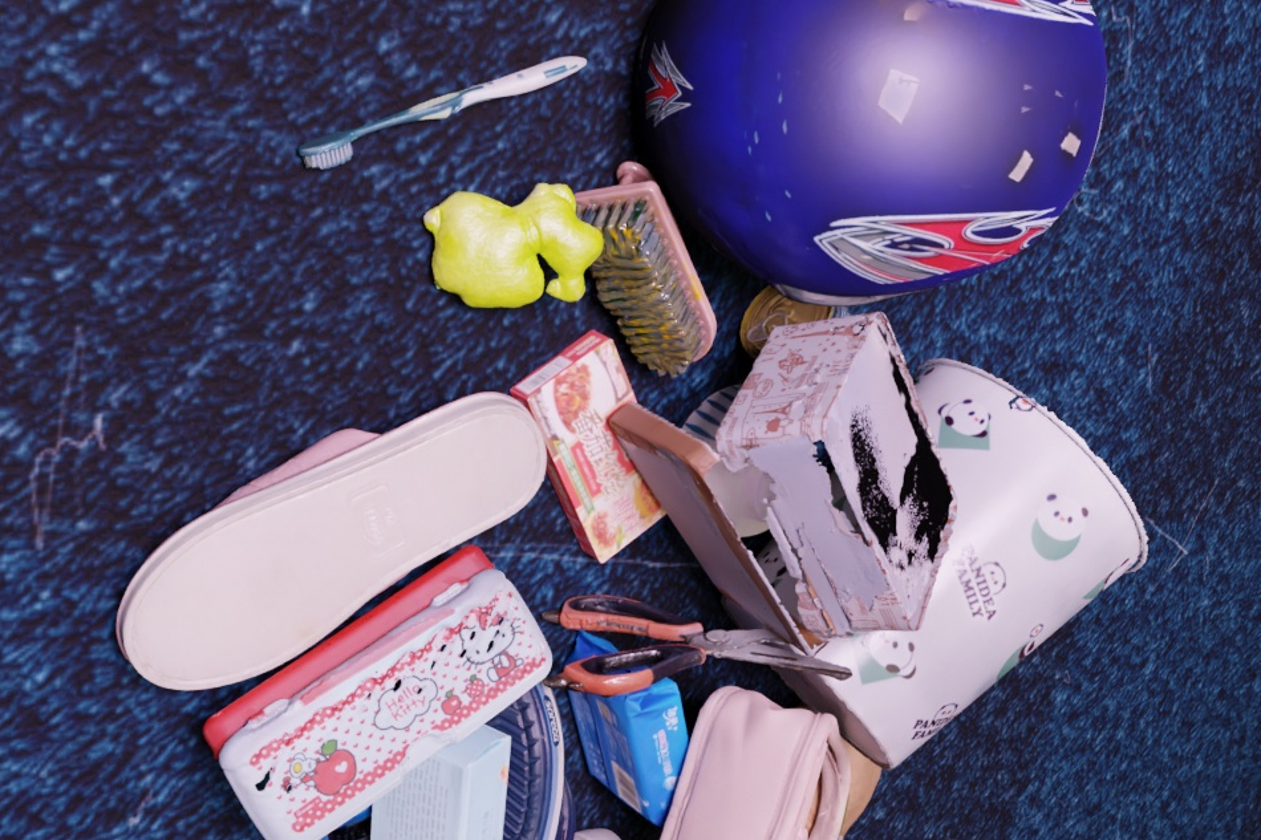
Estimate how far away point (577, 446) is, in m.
0.832
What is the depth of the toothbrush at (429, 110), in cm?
70.4
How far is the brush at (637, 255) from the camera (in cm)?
80.4
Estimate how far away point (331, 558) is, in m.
0.701
